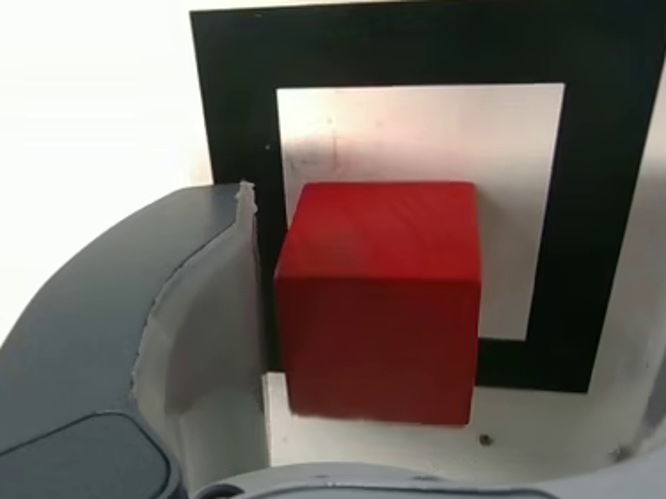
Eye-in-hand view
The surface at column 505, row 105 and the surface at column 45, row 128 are 110 millimetres apart.
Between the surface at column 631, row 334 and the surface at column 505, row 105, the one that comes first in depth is the surface at column 505, row 105.
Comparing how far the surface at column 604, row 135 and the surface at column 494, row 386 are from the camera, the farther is the surface at column 494, row 386.
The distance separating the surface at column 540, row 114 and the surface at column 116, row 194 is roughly 105 millimetres.
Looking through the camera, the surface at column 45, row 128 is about 169 millimetres away.
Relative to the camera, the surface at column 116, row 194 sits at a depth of 177 millimetres.
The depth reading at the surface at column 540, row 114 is 156 millimetres.
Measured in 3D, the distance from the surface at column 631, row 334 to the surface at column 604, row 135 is 56 millimetres.
